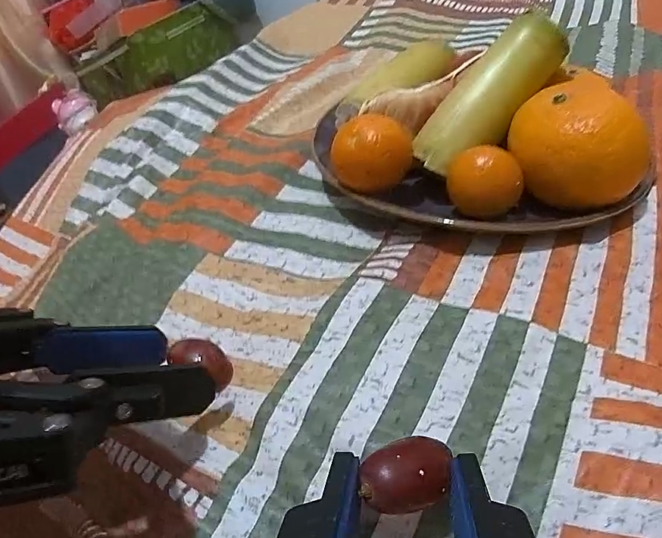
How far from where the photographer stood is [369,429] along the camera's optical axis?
147 mm

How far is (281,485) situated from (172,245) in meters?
0.16

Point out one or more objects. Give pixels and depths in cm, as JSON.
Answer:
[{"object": "dark oval plate", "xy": [534, 222], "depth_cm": 18.3}, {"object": "long pale green-yellow fruit", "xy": [493, 101], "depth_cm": 20.6}]

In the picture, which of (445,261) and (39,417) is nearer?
(39,417)

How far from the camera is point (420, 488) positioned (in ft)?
0.34

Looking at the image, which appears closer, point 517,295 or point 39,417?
point 39,417

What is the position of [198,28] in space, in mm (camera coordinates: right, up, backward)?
(-488, 866, -1470)

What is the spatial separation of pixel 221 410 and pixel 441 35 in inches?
16.86

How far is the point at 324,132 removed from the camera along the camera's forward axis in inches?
10.69

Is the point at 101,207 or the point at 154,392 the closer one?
the point at 154,392

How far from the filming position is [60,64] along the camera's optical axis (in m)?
1.43

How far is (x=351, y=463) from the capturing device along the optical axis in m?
0.11

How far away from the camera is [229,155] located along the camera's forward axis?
0.31 meters

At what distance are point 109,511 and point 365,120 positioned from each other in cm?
19.3

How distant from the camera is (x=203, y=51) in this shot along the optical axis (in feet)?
4.94

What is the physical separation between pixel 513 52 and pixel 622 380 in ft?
0.54

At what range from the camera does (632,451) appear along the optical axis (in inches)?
4.58

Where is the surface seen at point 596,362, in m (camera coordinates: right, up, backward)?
(0.096, -0.032, -0.149)
